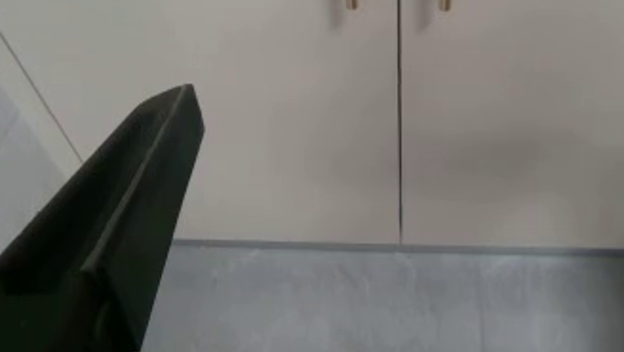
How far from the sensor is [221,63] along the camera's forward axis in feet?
2.179

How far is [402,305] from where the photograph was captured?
1021mm

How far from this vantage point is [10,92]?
738 mm

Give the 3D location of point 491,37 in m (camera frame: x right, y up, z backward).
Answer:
(0.180, 0.138, -0.590)

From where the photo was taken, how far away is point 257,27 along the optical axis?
0.615 metres

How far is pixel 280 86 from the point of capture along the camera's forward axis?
683 millimetres

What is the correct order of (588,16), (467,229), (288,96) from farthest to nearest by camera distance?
(467,229) → (288,96) → (588,16)

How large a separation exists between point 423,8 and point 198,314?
67.9cm

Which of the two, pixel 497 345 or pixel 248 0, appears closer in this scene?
pixel 248 0

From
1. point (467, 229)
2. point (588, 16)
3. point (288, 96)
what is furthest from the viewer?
point (467, 229)

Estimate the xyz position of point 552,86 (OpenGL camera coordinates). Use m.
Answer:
(0.260, 0.096, -0.636)

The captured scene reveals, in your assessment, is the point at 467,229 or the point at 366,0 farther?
the point at 467,229

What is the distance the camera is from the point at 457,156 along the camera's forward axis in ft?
2.474

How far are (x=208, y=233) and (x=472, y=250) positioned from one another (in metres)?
0.444

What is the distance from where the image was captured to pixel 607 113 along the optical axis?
660mm

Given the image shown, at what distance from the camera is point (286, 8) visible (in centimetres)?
59.0

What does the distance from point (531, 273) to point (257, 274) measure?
464 mm

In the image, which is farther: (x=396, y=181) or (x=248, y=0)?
(x=396, y=181)

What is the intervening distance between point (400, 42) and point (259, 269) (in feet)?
1.922

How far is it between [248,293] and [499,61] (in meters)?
0.622

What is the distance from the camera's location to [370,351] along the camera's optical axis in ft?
3.226

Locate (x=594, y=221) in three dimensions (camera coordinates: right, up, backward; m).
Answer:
(0.405, -0.066, -0.847)

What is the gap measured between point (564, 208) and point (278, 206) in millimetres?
399
